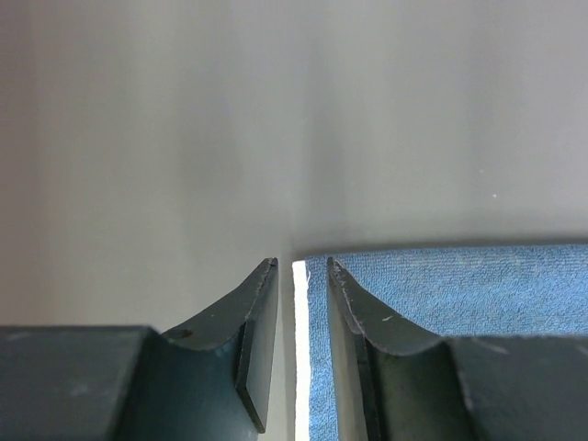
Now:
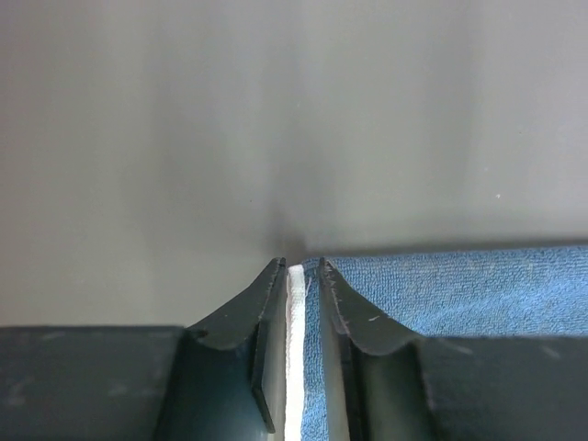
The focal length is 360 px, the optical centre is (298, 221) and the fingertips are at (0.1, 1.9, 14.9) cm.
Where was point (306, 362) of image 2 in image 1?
[311, 344]
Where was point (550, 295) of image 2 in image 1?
[543, 290]
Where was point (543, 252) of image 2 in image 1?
[533, 249]
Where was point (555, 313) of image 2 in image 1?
[549, 308]
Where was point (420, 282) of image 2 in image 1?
[410, 274]
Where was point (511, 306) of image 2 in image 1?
[503, 300]
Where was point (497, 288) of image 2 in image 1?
[484, 281]
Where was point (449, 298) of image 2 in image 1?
[437, 288]
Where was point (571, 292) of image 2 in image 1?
[564, 289]
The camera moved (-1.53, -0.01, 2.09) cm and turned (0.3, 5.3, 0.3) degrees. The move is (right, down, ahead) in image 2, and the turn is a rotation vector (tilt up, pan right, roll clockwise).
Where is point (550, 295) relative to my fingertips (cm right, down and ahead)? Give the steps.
Same point in image 1: (543, 290)
Lens distortion: small
Without the rotation = (543, 290) rotated by (-0.3, -5.3, -0.3) degrees = (498, 287)
Parallax in x = 498 - 550 = -52 px
Pixels from centre = 498 - 298 = 200 px
Depth = (focal length * move right - pixels from centre * move ahead) / parallax = (360 * (-1.53) - 200 * 2.09) / (-52) = (-550.8 - 418) / (-52) = -968.8 / (-52) = 18.6 cm
Right of the camera ~ 13.2 cm
Down from the camera ~ 3.9 cm
From the fingertips = (right, down, depth) - fingertips = (13.2, 3.9, 18.6) - (0.1, 1.9, 14.9) = (13.1, 2.0, 3.7) cm
Would closing now pinch that exact spot? no
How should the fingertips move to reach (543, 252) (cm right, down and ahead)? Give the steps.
Same point in image 1: (533, 249)
Lens distortion: small
Without the rotation = (533, 249) rotated by (-0.3, -5.3, -0.3) degrees = (488, 248)
Parallax in x = 488 - 543 = -55 px
Pixels from centre = 488 - 298 = 190 px
Depth = (focal length * move right - pixels from centre * move ahead) / parallax = (360 * (-1.53) - 190 * 2.09) / (-55) = (-550.8 - 397.1) / (-55) = -947.9 / (-55) = 17.2 cm
Right of the camera ~ 11.9 cm
Down from the camera ~ 1.5 cm
From the fingertips = (right, down, depth) - fingertips = (11.9, 1.5, 17.2) - (0.1, 1.9, 14.9) = (11.8, -0.4, 2.3) cm
Would closing now pinch that exact spot? no
